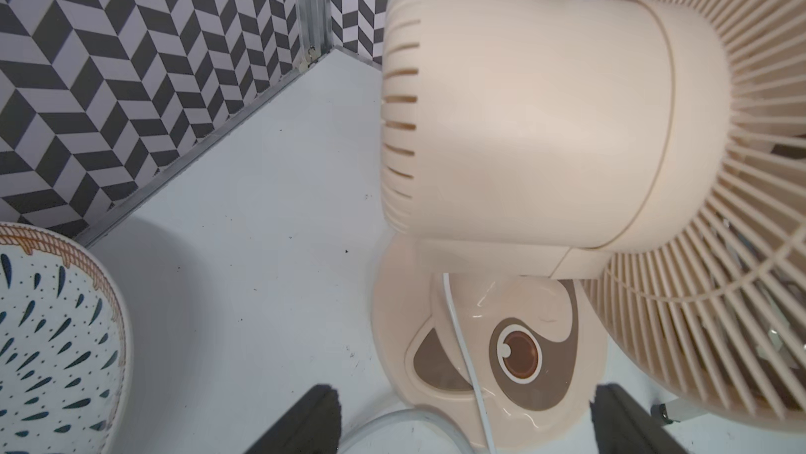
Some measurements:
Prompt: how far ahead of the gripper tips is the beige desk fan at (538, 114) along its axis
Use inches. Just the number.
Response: 1.7

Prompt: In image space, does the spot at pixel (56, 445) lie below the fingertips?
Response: yes

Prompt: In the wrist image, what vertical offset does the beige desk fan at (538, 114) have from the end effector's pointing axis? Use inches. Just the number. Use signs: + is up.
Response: 2.4

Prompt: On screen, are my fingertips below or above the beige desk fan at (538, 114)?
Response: below

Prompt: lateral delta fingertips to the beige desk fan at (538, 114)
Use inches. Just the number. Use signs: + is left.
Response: -1.3

